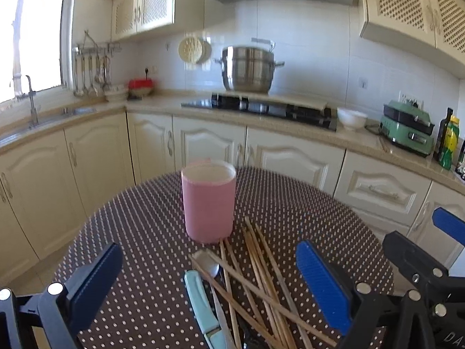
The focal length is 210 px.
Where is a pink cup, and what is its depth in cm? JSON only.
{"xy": [209, 204], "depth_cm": 29.3}
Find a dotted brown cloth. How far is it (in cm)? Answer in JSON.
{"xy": [145, 235], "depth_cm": 33.6}
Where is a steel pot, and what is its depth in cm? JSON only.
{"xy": [248, 67], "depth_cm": 92.0}
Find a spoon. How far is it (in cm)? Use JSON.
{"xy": [209, 265], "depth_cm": 28.0}
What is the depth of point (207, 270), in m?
0.273
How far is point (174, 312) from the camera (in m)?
0.218
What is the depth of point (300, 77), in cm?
109.0
